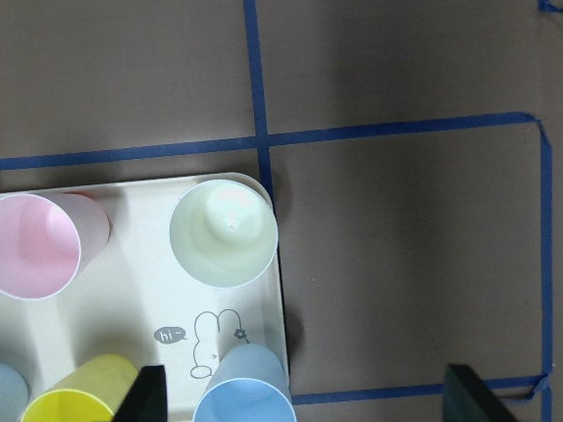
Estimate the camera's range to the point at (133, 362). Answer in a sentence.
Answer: From the viewpoint of this photo, the point at (133, 362) is 40.5 centimeters away.
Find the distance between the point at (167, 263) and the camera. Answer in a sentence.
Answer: The point at (167, 263) appears at a camera distance of 39.2 centimeters.
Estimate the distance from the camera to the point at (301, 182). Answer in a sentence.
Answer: From the lens, the point at (301, 182) is about 38.4 centimeters away.
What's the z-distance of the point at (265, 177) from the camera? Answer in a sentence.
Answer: The distance from the camera to the point at (265, 177) is 38.3 centimeters.
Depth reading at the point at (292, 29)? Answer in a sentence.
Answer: The point at (292, 29) appears at a camera distance of 36.4 centimeters.
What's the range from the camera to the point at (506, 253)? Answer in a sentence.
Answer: The camera sees the point at (506, 253) at a depth of 39.6 centimeters.
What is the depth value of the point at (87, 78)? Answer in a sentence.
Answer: The point at (87, 78) sits 36.6 centimeters from the camera.
